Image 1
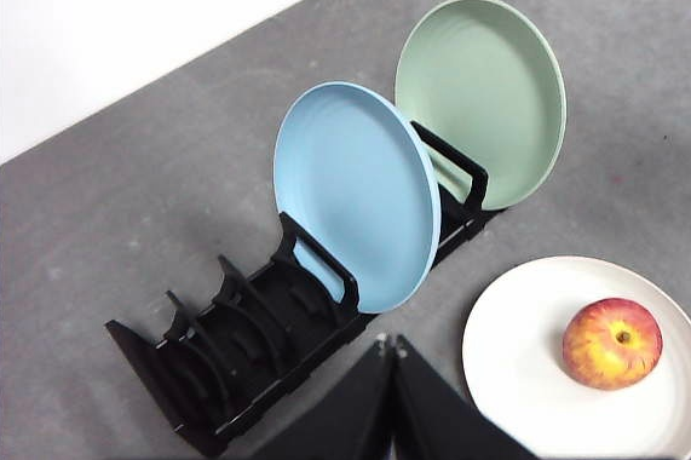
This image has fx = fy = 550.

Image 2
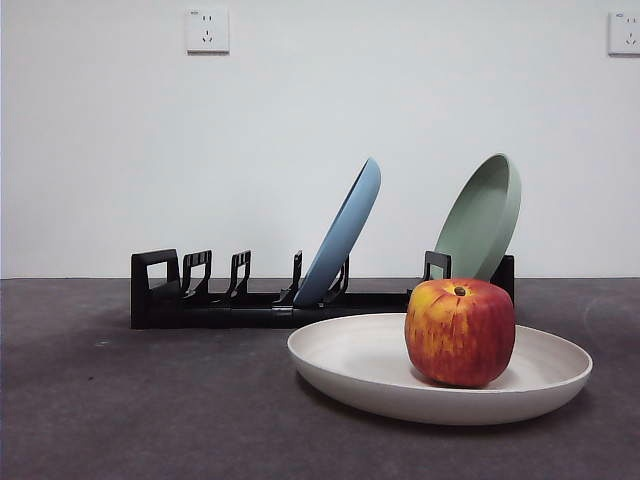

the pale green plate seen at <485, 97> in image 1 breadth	19 cm
